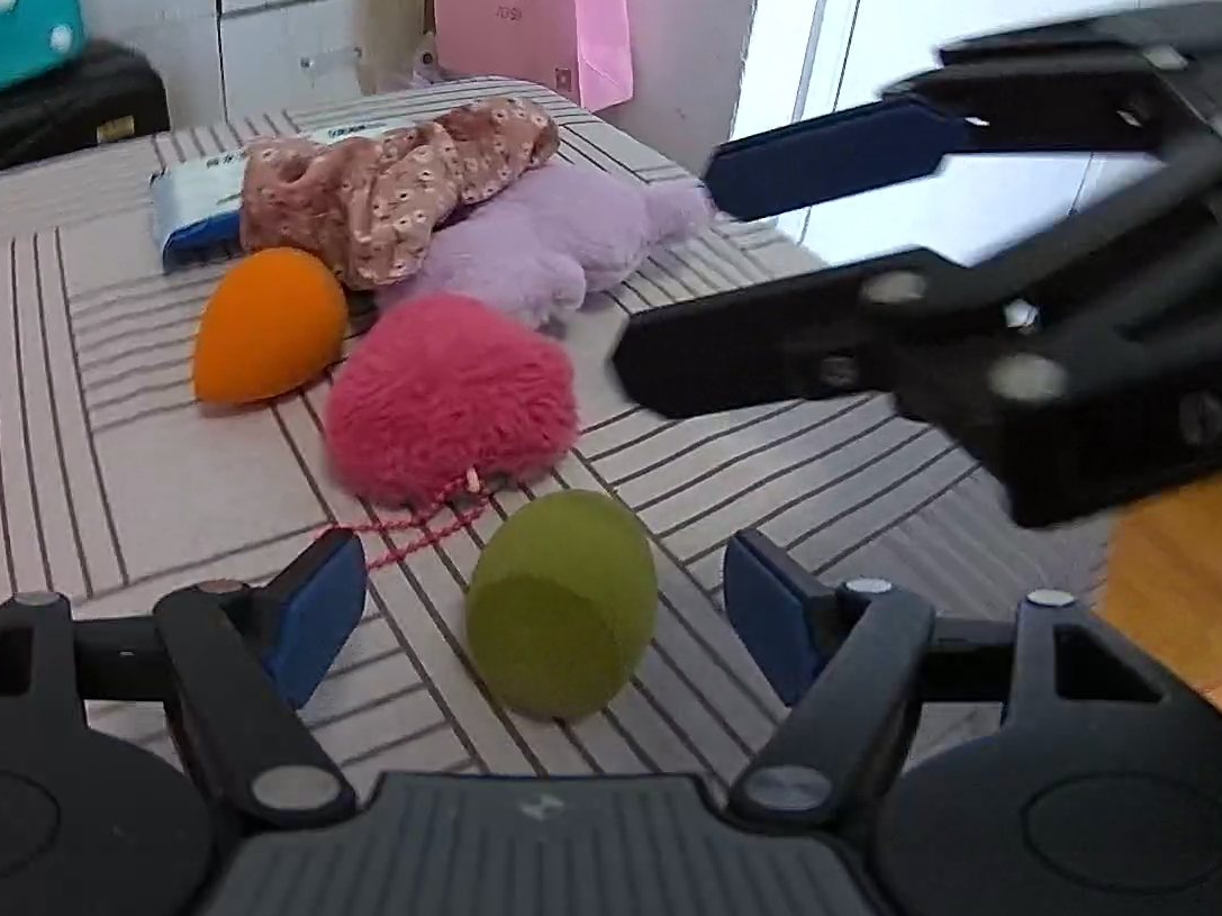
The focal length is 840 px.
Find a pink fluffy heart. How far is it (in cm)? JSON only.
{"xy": [446, 398], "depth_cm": 20.0}
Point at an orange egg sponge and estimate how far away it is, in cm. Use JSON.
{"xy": [266, 325], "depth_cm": 22.7}
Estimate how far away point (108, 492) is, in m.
0.204
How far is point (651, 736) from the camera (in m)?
0.167
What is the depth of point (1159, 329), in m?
0.072
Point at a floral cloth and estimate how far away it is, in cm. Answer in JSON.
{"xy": [397, 184], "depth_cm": 24.9}
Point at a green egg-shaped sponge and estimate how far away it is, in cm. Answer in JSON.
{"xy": [559, 614], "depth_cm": 15.5}
